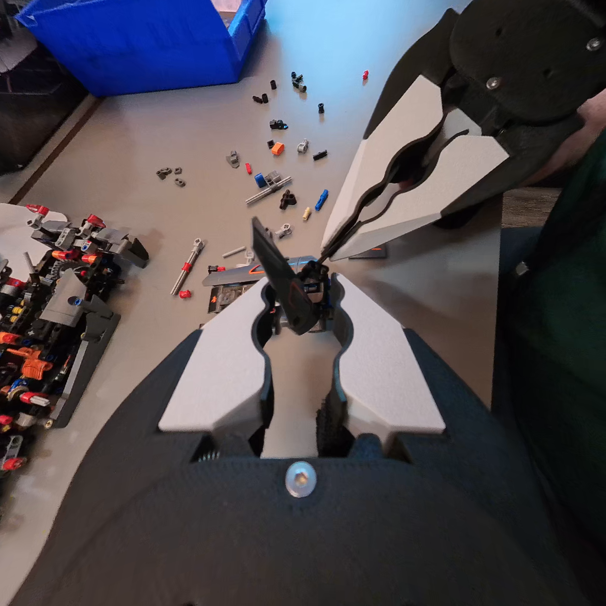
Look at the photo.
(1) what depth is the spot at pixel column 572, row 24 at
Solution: about 11.6 centimeters
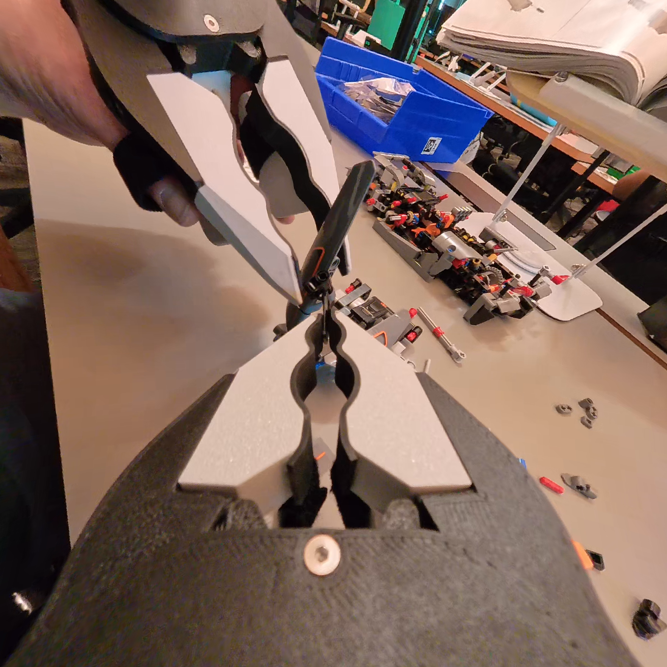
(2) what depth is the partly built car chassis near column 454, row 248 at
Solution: about 31.3 centimeters
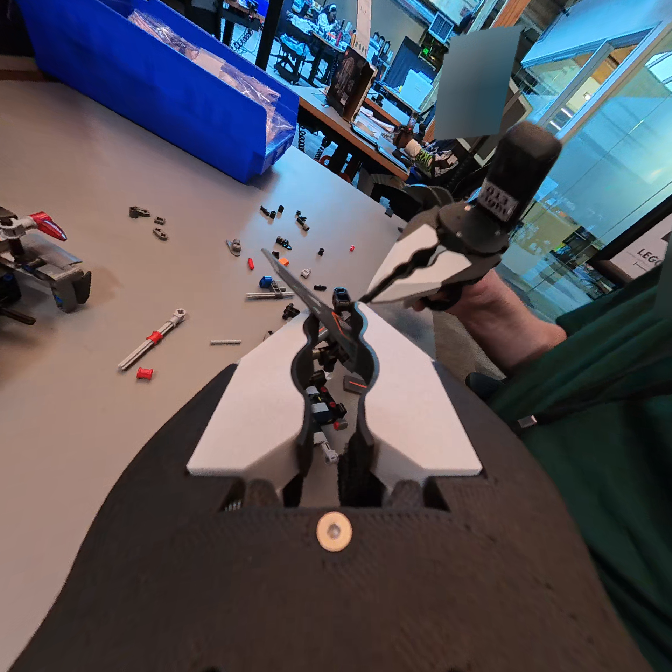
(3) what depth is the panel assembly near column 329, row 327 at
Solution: about 12.6 centimeters
